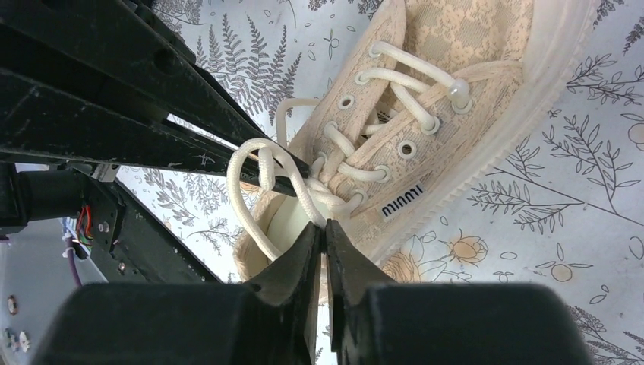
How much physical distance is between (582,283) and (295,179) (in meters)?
0.159

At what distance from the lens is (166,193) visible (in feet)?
1.159

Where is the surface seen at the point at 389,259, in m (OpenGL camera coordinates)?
(0.044, -0.050, -0.224)

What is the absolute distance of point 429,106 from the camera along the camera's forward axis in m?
0.148

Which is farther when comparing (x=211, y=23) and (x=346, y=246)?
(x=211, y=23)

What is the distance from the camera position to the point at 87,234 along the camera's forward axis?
1.439ft

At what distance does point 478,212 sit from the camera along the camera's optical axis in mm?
194

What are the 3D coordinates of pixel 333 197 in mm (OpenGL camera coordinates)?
(4, -5, -160)

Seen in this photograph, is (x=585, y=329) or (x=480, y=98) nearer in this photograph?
(x=585, y=329)

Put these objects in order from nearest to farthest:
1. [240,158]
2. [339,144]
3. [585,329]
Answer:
[585,329]
[240,158]
[339,144]

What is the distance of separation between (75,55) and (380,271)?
0.100m

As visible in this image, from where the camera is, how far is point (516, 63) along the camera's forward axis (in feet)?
0.452

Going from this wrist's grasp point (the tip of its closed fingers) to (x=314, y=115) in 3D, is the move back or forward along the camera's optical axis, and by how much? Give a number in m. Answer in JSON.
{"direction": "forward", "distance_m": 0.021}

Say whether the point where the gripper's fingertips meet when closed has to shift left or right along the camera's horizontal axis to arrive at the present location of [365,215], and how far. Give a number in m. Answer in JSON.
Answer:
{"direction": "right", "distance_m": 0.021}

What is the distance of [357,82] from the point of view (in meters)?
0.165

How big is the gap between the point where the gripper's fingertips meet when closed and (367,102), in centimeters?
6.2

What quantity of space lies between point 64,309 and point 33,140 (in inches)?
3.14

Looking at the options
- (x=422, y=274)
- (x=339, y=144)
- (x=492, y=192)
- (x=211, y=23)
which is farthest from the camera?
(x=211, y=23)

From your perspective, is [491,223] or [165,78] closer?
[165,78]

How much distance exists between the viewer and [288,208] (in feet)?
0.598

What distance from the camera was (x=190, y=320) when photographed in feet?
0.104

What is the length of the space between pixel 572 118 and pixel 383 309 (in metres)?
0.183

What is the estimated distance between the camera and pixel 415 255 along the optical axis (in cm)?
21.5

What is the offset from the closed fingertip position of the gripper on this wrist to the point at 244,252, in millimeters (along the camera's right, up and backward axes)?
(-43, -18, -30)

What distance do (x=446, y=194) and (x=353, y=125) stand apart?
0.063m

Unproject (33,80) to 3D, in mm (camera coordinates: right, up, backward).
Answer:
(-76, 28, -85)

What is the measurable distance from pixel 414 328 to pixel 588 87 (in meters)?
0.190
